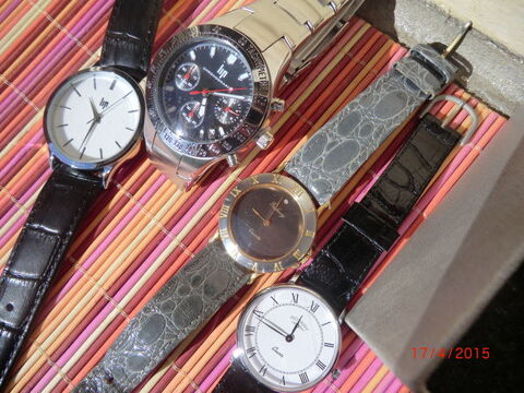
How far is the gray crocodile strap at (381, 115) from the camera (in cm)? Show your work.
Endpoints: (303, 185), (438, 53)
True size ≈ 6.9 cm
Apparent size = √((438 − 303)² + (185 − 53)²) = 189 px
Focal length ≈ 360 px
Distance from the camera = focal length × true size / apparent size = 360 × 6.9 / 189 = 13.1 cm
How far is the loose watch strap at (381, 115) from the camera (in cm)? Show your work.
Endpoints: (303, 185), (438, 53)
True size ≈ 6.9 cm
Apparent size = √((438 − 303)² + (185 − 53)²) = 189 px
Distance from the camera = focal length × true size / apparent size = 360 × 6.9 / 189 = 13.1 cm
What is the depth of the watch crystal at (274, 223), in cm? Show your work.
Endpoints: (268, 172), (268, 273)
True size ≈ 3.5 cm
Apparent size = 273 − 172 = 101 px
Distance from the camera = focal length × true size / apparent size = 360 × 3.5 / 101 = 12.5 cm
